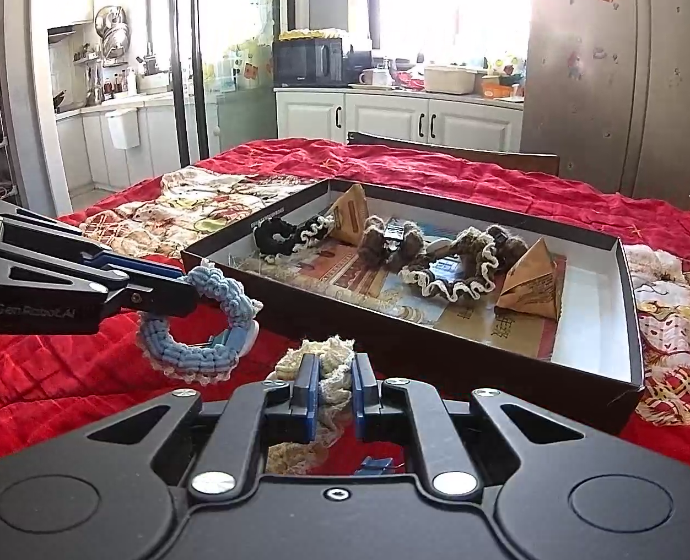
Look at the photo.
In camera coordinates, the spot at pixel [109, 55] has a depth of 2.99 meters.
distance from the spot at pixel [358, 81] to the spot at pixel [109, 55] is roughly 2.71 meters
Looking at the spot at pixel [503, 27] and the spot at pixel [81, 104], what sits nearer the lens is the spot at pixel [503, 27].
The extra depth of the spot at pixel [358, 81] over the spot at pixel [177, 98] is 0.28 meters.
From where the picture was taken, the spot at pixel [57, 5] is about 2.43 meters away.
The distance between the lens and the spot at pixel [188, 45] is 1.64 meters.
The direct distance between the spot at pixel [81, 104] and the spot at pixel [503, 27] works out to 3.70 meters.
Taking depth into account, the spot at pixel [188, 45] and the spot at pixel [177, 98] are 0.27 meters apart.
